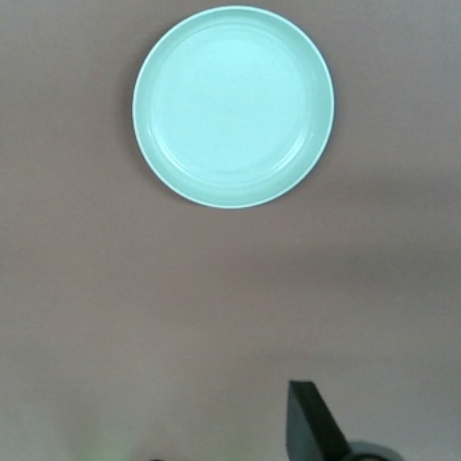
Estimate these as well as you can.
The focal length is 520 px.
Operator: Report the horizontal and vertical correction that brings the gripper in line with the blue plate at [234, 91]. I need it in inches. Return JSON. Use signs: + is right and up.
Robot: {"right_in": 3.0, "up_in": 5.2}
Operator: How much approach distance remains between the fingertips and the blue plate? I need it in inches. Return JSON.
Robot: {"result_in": 14.9}
